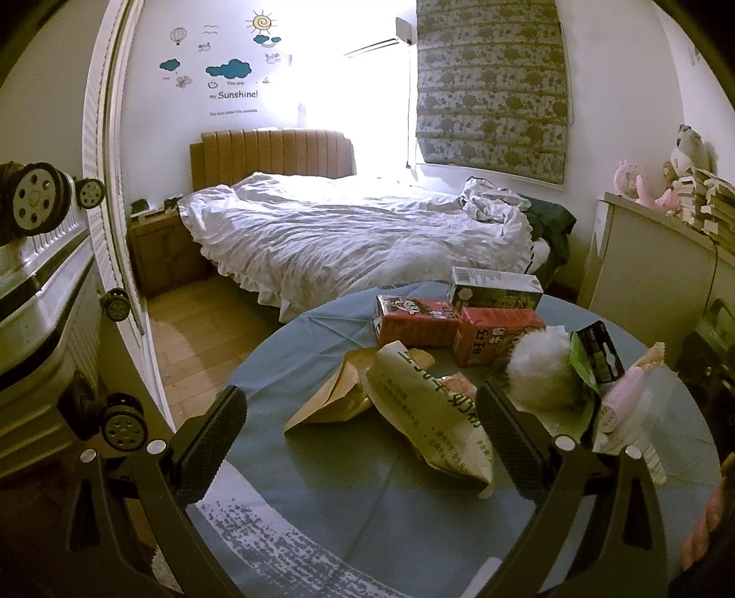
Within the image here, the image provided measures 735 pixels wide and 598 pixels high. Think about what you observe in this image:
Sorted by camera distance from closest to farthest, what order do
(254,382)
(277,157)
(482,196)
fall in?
(254,382) < (482,196) < (277,157)

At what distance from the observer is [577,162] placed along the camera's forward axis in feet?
3.991

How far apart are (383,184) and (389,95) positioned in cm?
88.5

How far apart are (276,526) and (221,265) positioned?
136.8 centimetres

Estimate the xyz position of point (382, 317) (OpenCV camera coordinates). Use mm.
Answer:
(20, 9, 267)

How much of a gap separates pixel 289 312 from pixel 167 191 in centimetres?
168.6

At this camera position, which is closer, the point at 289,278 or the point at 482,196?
the point at 289,278

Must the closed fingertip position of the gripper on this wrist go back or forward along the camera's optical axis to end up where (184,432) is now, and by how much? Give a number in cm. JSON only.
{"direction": "back", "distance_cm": 6.1}

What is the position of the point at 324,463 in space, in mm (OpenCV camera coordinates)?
(-24, 102, 164)

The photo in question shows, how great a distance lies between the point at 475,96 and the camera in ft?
4.945

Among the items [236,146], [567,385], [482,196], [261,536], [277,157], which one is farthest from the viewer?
[277,157]

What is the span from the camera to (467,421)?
0.506ft

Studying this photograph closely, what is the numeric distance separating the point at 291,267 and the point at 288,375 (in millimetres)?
652

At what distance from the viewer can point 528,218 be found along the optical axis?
3.968 feet

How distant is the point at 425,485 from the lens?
0.496ft

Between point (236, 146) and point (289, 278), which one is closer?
point (289, 278)

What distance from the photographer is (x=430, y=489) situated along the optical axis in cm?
14.8

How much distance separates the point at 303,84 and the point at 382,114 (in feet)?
2.643

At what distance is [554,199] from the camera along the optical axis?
143.7 centimetres

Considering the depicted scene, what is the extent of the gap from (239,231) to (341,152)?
5.706ft

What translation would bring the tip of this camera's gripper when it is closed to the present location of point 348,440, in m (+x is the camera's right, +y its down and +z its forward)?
(-0.009, 0.057, 0.051)

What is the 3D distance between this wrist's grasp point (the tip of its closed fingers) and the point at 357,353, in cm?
11.9

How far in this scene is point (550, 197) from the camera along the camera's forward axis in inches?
57.36

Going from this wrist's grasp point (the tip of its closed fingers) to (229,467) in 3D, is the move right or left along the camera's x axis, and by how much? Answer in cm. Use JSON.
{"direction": "left", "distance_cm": 8.6}

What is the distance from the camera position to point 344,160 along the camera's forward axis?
2506 mm

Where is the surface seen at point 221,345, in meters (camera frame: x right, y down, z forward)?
(-0.629, 0.170, 1.158)

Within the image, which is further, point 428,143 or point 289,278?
point 428,143
